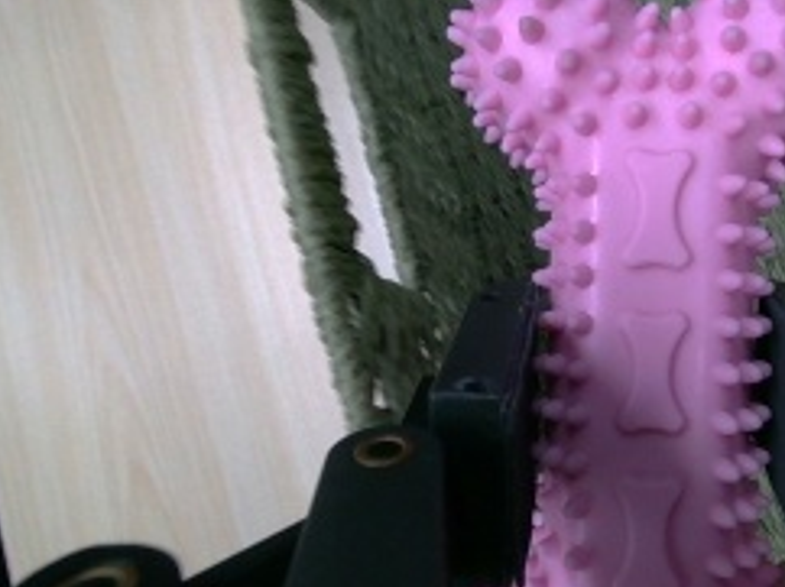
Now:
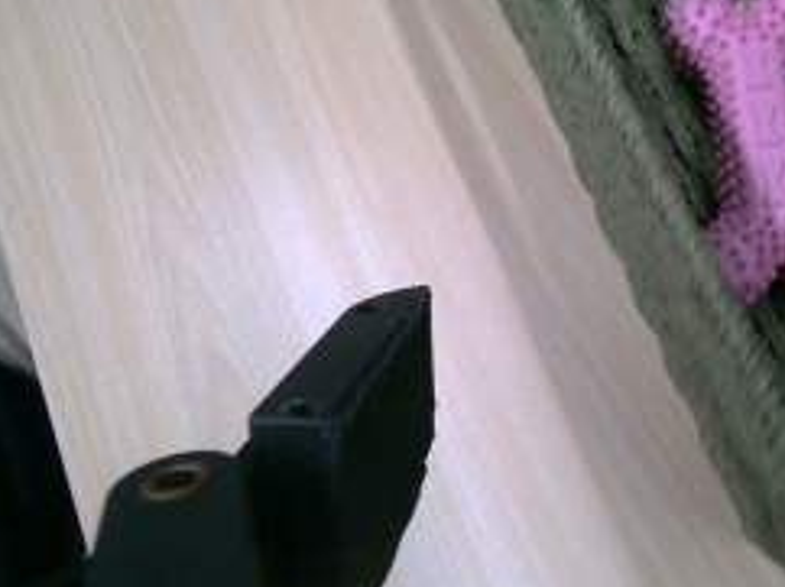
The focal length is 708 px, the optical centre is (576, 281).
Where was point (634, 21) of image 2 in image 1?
hidden
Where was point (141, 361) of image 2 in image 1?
[74, 462]
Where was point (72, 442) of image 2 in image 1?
[14, 531]
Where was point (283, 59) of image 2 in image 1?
[214, 163]
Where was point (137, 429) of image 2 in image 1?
[69, 528]
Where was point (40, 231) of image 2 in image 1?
out of view
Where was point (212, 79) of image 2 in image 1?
[147, 176]
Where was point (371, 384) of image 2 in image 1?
on the gripper
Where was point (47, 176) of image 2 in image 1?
out of view
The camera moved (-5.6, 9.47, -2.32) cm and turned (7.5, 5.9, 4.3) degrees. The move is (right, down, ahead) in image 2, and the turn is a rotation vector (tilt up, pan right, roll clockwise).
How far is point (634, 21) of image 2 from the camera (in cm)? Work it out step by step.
Match in image 1: hidden, so can't triangulate
Depth by eye: about 27.8 cm
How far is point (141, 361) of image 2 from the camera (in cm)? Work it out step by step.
Match in image 1: (74, 462)
Lens distortion: small
Without the rotation = (74, 462) rotated by (-7.5, -5.9, -4.3) degrees = (-53, 632)
Disparity in y = 632 - 361 = 271 px
Pixels from centre = 632 - 281 = 351 px
Depth = (focal length * move down - pixels from centre * move ahead) / disparity = (708 * 9.47 - 351 * (-2.32)) / 271 = (6704.76 - (-814.32)) / 271 = 7519.08 / 271 = 27.7 cm
